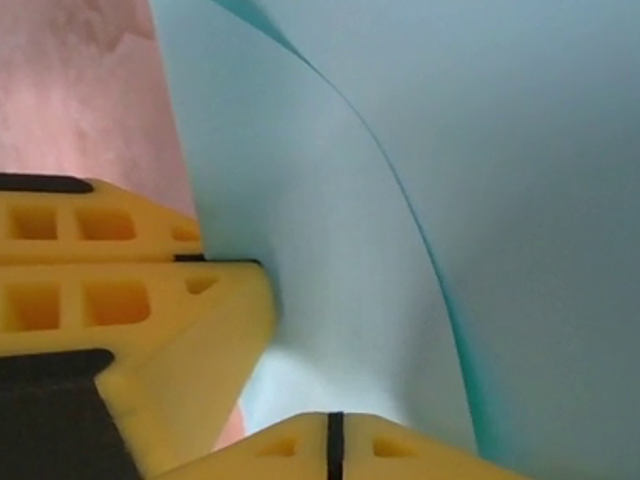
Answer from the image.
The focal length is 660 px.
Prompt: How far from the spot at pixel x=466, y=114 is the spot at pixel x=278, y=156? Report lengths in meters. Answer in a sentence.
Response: From the spot at pixel x=278, y=156 to the spot at pixel x=466, y=114 it is 0.040 metres.

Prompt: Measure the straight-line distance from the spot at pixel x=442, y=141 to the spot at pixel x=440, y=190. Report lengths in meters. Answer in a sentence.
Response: Measured point to point, the spot at pixel x=442, y=141 and the spot at pixel x=440, y=190 are 0.007 metres apart.

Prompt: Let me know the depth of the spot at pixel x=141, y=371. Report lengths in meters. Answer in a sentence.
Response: Looking through the camera, the spot at pixel x=141, y=371 is about 0.093 metres away.

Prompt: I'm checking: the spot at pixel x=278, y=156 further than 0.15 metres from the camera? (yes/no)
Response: no

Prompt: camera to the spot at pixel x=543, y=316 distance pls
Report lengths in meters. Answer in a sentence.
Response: The estimated depth of the spot at pixel x=543, y=316 from the camera is 0.086 metres.

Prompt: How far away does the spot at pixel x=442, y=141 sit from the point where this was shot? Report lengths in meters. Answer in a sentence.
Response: As far as I can tell, the spot at pixel x=442, y=141 is 0.091 metres from the camera.

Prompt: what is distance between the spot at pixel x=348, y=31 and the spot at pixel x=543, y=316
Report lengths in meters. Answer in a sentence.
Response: From the spot at pixel x=348, y=31 to the spot at pixel x=543, y=316 it is 0.051 metres.

